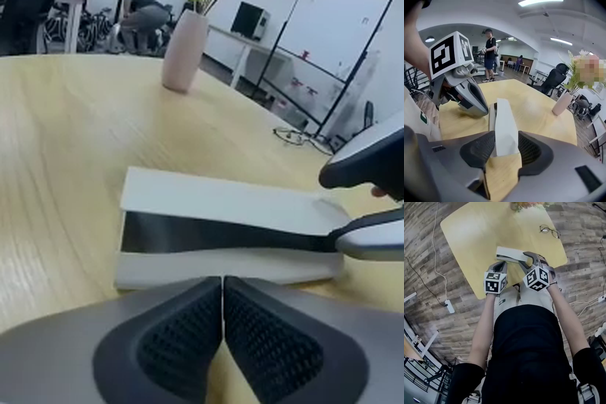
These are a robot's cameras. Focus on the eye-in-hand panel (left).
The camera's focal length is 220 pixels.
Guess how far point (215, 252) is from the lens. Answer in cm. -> I'd estimate 14.0cm.
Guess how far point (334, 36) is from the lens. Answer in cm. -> I'd estimate 159.4cm.
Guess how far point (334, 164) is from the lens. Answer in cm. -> I'd estimate 14.6cm.
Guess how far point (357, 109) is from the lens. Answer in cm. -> I'd estimate 241.2cm.
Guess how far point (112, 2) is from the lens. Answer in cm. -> I'd estimate 312.9cm.
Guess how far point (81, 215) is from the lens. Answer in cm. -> I'd estimate 15.0cm.
